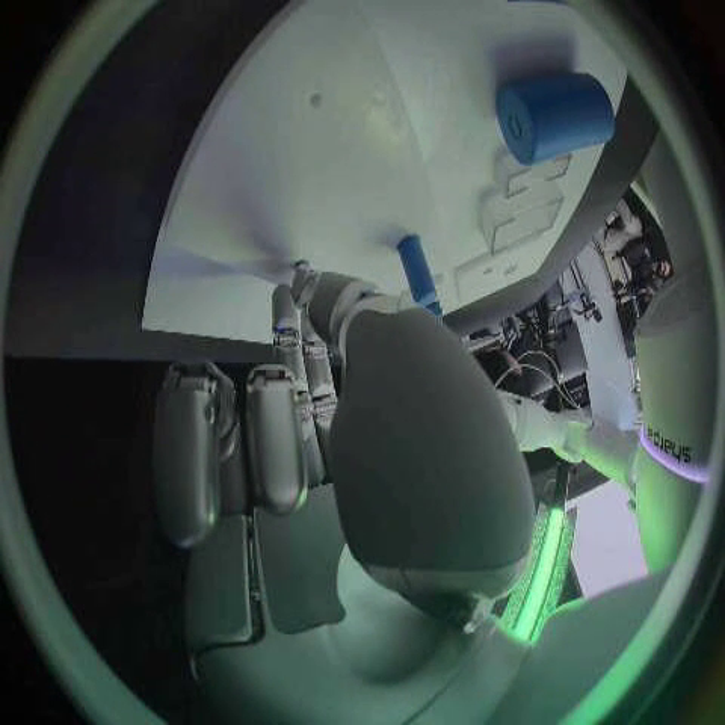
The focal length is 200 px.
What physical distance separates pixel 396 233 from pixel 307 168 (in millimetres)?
73

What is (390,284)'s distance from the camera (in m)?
0.186

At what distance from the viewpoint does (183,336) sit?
0.163m

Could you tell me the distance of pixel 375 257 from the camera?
0.468 feet

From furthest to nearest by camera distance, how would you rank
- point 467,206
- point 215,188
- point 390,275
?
point 390,275, point 467,206, point 215,188

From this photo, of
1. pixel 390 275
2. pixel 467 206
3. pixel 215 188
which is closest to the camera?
pixel 215 188

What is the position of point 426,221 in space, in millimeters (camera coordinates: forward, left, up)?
(125, -49, 80)

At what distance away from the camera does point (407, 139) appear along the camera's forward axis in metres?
0.072

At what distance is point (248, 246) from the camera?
96mm

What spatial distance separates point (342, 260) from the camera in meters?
0.134

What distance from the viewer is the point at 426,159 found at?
83 mm

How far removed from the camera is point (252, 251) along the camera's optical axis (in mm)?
100

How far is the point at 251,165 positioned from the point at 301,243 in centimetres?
4.9

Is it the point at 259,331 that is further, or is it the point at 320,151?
the point at 259,331

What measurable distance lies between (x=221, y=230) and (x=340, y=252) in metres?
0.074

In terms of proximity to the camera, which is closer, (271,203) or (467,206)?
(271,203)

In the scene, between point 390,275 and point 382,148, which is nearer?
point 382,148

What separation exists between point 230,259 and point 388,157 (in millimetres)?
96

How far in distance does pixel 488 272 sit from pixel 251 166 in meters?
0.255

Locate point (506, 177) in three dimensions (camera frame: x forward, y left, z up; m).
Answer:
(0.085, -0.093, 0.092)

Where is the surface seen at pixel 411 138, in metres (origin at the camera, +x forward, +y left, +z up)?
(0.071, -0.026, 0.085)

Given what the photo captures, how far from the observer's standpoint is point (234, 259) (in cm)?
9.9

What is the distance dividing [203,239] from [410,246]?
0.404 feet
